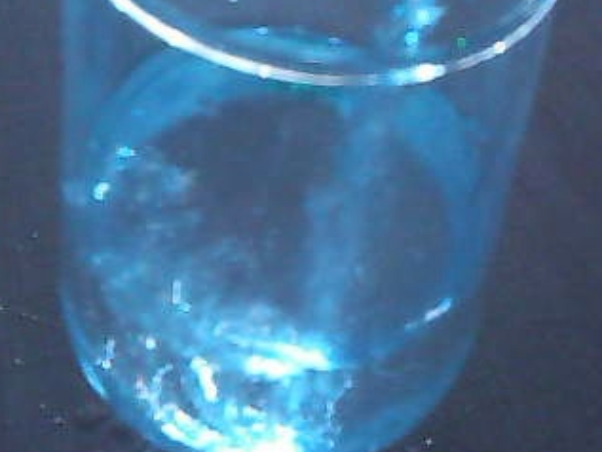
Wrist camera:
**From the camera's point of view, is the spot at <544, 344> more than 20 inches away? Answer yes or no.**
No

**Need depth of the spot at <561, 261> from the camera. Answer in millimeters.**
328

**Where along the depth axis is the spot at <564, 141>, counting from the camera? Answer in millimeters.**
359

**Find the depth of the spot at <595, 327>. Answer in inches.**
12.4

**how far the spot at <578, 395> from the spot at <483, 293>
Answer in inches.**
1.9

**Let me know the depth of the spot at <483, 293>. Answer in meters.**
0.317

